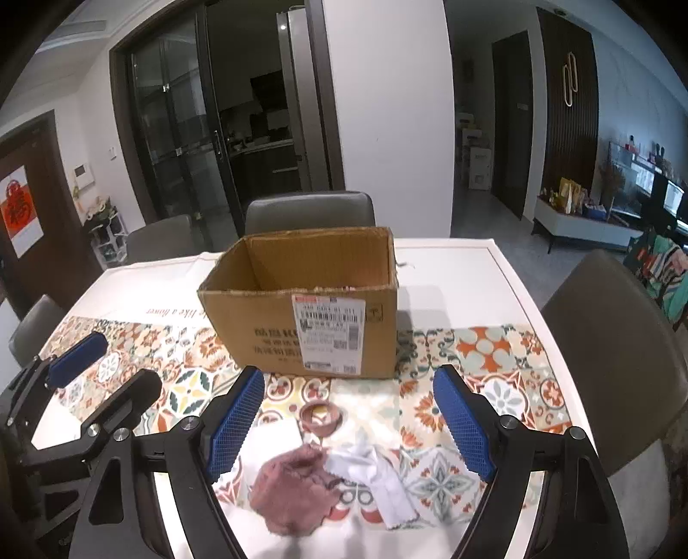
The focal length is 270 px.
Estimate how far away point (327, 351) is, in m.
0.31
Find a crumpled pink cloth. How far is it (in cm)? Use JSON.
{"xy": [293, 490], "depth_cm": 21.0}
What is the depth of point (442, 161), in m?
1.18
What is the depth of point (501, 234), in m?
2.08
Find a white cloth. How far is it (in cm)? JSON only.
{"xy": [379, 477], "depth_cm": 22.8}
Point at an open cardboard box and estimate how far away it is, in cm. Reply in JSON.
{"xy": [301, 318], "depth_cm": 27.7}
